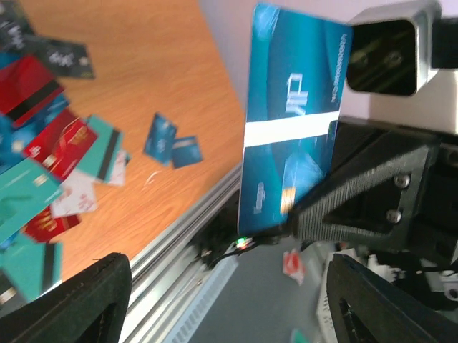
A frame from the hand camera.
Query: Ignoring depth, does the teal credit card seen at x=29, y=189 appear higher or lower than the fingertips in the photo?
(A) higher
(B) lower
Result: A
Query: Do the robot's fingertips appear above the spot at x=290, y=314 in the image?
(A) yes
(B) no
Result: A
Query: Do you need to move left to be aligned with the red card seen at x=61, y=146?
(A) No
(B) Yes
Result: B
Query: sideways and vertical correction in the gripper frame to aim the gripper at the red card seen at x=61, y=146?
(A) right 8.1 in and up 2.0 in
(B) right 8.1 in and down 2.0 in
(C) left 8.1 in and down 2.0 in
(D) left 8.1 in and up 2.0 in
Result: C
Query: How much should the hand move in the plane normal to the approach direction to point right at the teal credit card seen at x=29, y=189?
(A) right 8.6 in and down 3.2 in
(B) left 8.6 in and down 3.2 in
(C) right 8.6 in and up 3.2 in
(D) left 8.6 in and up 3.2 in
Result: B
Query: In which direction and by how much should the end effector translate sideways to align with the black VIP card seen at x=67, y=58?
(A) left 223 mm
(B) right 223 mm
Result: A
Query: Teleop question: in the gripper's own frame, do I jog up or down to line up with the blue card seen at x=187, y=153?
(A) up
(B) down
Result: B
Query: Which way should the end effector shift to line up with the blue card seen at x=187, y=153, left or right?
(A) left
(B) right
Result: A
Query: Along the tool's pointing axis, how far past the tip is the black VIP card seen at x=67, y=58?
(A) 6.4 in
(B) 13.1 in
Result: B
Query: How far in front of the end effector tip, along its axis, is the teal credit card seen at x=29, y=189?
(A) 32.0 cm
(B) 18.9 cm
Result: B
